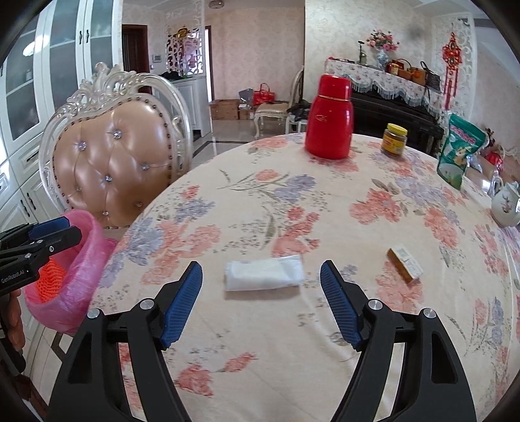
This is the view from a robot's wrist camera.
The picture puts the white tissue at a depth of 23.2cm.
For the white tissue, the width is 3.7cm.
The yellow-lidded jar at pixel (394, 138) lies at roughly 53.2cm from the camera.
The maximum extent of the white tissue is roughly 9.4cm.
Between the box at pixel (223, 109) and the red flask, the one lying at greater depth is the box.
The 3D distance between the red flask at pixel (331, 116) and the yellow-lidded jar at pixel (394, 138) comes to 27.8cm.
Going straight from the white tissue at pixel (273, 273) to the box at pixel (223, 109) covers 399.0cm.
